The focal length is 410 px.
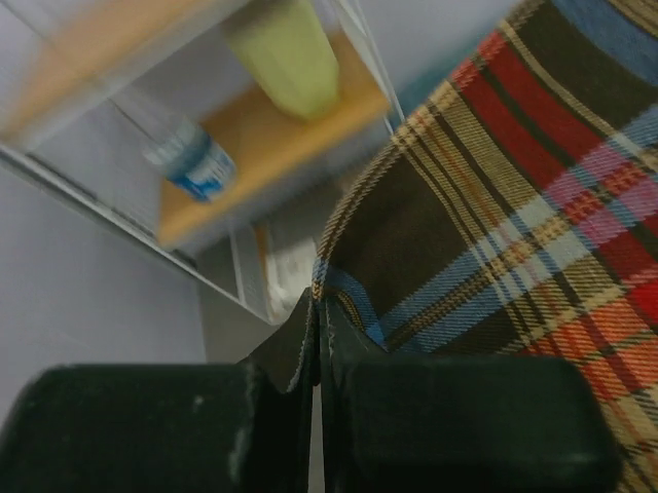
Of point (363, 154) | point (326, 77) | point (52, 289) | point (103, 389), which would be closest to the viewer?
point (103, 389)

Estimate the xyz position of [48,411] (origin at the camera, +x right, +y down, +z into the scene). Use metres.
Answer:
(-0.022, 0.013, 0.031)

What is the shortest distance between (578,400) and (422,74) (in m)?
0.686

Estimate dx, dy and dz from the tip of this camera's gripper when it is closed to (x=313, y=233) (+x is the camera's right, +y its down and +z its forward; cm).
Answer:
(-2.4, -4.3, 50.7)

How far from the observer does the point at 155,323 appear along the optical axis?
621 mm

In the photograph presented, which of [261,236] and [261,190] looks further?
[261,236]

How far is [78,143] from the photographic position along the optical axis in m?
0.540

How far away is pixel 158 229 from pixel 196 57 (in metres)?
0.232

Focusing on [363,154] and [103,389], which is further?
[363,154]

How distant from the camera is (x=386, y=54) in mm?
626

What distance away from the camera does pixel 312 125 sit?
0.418 m

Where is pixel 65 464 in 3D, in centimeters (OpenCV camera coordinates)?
(-1.9, 1.6, 2.9)

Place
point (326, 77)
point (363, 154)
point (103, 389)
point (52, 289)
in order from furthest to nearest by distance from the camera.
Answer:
1. point (363, 154)
2. point (52, 289)
3. point (326, 77)
4. point (103, 389)

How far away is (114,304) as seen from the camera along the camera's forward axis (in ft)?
1.856

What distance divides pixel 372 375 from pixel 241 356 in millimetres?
632

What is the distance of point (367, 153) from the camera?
0.685 m

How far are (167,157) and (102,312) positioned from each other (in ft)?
0.897

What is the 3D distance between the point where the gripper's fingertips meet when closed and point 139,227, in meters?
0.348

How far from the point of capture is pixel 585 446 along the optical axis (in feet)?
0.099

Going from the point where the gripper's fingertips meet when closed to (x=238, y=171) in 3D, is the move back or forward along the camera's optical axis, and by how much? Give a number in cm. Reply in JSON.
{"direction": "forward", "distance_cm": 28.7}

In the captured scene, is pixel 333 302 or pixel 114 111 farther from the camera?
pixel 114 111

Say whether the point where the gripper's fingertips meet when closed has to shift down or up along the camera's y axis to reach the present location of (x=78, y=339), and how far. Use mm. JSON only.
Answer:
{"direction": "down", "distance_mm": 92}

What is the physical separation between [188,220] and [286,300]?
0.224 metres

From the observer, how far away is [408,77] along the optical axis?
2.195 ft

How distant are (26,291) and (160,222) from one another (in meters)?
0.178

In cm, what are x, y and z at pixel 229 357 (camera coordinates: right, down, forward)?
(-15.9, 17.3, 63.8)

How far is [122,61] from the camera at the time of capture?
0.300 metres
